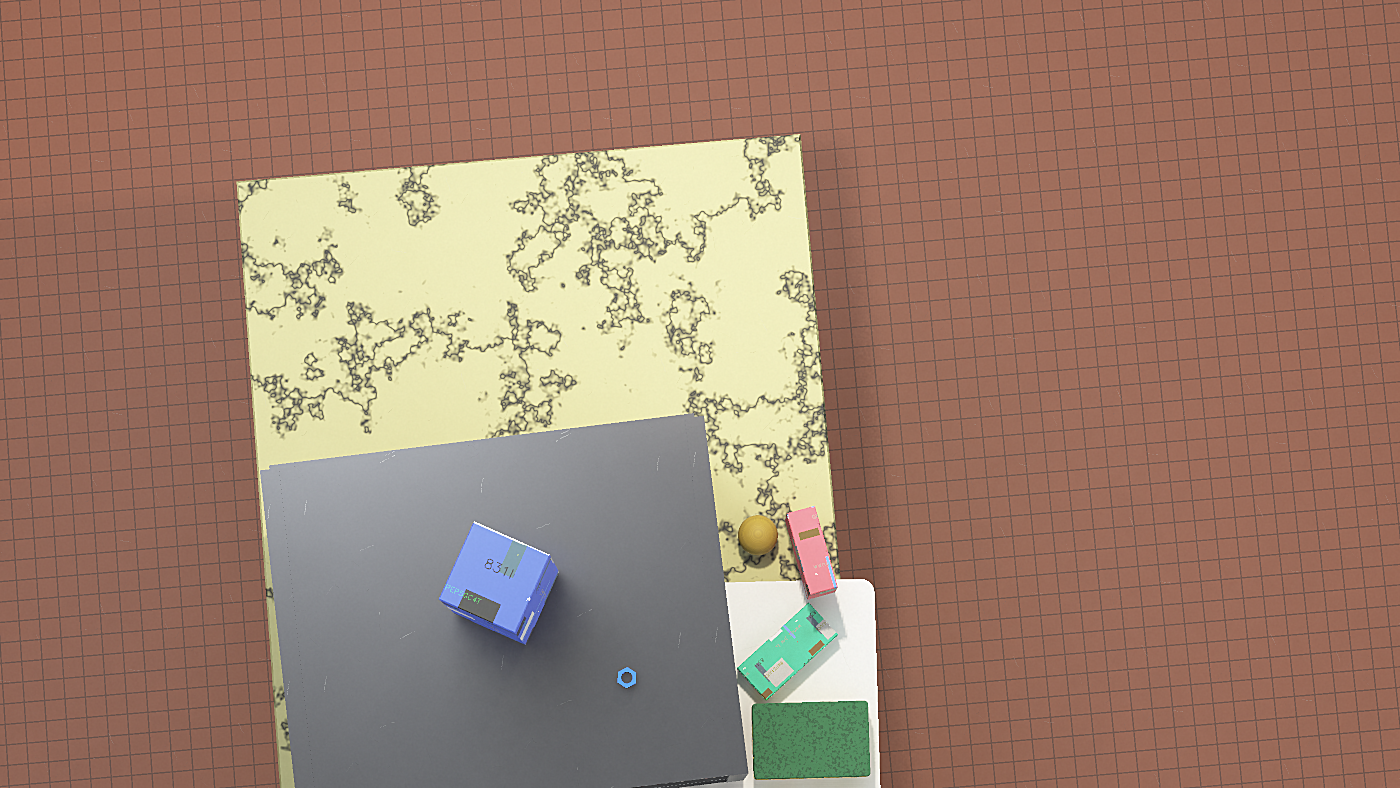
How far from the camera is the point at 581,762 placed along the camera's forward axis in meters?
3.28

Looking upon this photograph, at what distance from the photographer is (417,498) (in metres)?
3.31

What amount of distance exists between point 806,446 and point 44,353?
1260 mm

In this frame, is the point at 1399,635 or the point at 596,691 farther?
the point at 1399,635

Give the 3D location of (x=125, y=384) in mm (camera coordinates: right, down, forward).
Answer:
(-706, -12, 4581)

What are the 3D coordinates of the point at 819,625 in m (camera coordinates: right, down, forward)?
(0.118, 0.229, 3.681)

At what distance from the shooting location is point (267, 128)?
461.8cm

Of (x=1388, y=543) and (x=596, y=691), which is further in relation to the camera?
(x=1388, y=543)

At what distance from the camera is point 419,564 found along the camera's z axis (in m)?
3.30

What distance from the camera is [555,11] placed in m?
4.63

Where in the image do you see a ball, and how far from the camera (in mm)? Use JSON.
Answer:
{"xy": [757, 535], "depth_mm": 3673}

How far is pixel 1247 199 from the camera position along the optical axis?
4.61 metres

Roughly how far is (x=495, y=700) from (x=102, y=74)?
1597 mm

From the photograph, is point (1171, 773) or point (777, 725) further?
point (1171, 773)

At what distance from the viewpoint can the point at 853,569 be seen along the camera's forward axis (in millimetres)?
4553

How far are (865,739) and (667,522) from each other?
0.45m

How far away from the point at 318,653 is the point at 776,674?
564mm

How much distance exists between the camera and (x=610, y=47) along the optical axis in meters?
4.63
